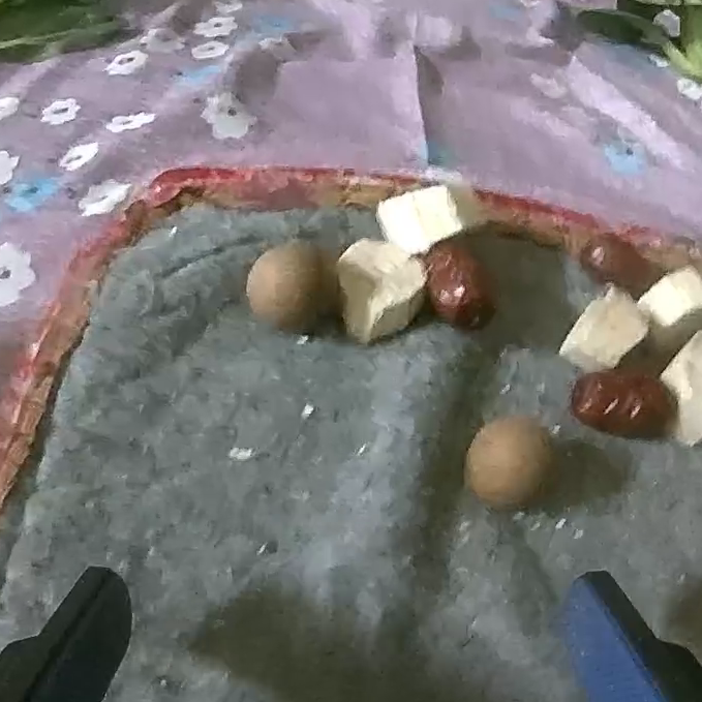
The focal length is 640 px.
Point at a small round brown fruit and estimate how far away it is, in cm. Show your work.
Location: (507, 465)
Opposite edges: (507, 417), (507, 509)
Apparent size = 509 - 417 = 92 px
True size: about 2.2 cm
Depth = focal length * true size / apparent size = 640 * 2.2 / 92 = 15.3 cm
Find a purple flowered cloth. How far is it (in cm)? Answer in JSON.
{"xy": [294, 31], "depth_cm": 28.9}
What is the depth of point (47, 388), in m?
0.151
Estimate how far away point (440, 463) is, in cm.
15.5
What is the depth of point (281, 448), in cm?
15.3
